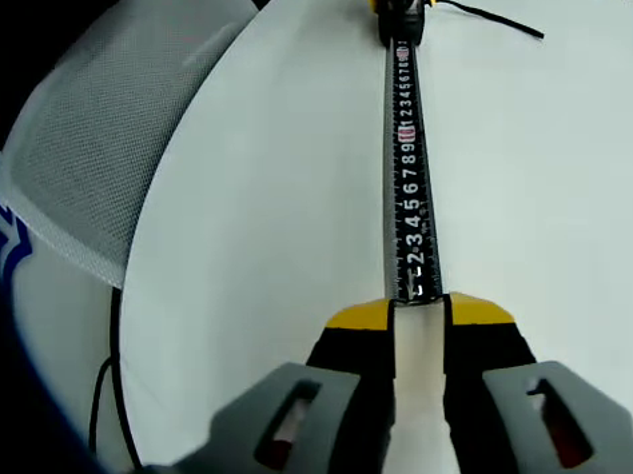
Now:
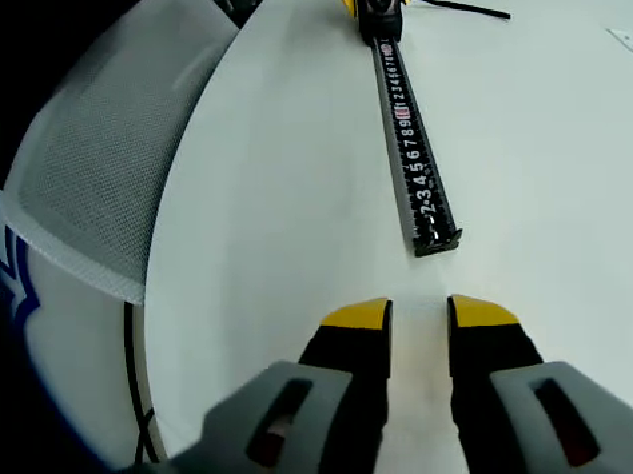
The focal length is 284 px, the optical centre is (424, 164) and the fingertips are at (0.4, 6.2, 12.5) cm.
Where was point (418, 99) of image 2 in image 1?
[426, 116]
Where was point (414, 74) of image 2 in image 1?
[428, 84]
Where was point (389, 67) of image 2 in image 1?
[401, 75]
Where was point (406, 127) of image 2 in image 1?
[407, 147]
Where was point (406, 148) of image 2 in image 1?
[403, 166]
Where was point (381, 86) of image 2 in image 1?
[388, 94]
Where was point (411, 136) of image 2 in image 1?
[411, 155]
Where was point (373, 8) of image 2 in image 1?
[393, 5]
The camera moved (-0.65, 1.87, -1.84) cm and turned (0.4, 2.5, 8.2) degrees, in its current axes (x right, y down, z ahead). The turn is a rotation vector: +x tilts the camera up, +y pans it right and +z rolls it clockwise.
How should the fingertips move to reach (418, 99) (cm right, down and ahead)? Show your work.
In image 1: (426, 116)
Lens distortion: small
Without the rotation = (426, 116) rotated by (-0.4, -2.5, -8.2) degrees = (407, 119)
Disparity in y = 119 - 99 = 20 px
Pixels from centre = 119 - 164 = -45 px
Depth = (focal length * move down - pixels from centre * move ahead) / disparity = (284 * 1.87 - (-45) * (-1.84)) / 20 = (531.08 - 82.8) / 20 = 448.28 / 20 = 22.4 cm
Right of the camera ≈ -0.4 cm
Down from the camera ≈ -5.3 cm
From the fingertips = (right, down, depth) - fingertips = (-0.4, -5.3, 22.4) - (0.4, 6.2, 12.5) = (-0.8, -11.5, 9.9) cm
Would the fingertips close on that exact spot? no
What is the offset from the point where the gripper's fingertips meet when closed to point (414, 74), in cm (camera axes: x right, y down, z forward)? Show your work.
In image 1: (428, 84)
Lens distortion: too large to triangulate
Depth by eye ≈ 25.0 cm
Right of the camera ≈ -0.9 cm
Down from the camera ≈ -8.3 cm
From the fingertips = (right, down, depth) - fingertips = (-0.9, -8.3, 25.0) - (0.4, 6.2, 12.5) = (-1.3, -14.5, 12.5) cm
Would the fingertips close on that exact spot? no
